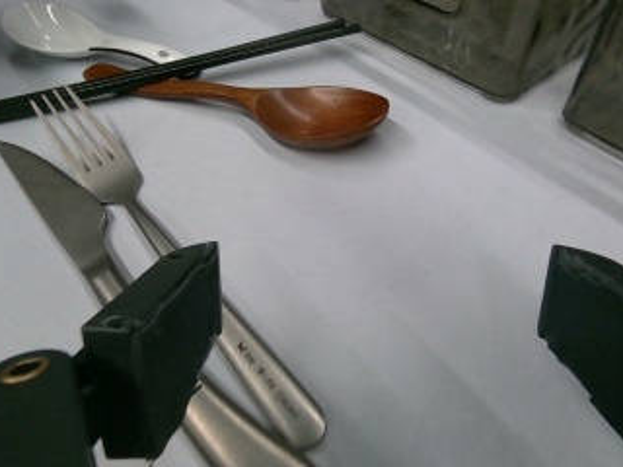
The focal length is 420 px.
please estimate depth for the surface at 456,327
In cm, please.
13.2 centimetres
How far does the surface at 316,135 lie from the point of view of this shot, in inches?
7.3 inches
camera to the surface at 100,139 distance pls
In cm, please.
21.8 centimetres
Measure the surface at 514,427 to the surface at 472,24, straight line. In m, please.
0.168 metres
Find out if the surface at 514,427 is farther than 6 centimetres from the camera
yes
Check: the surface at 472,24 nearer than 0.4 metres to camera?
yes
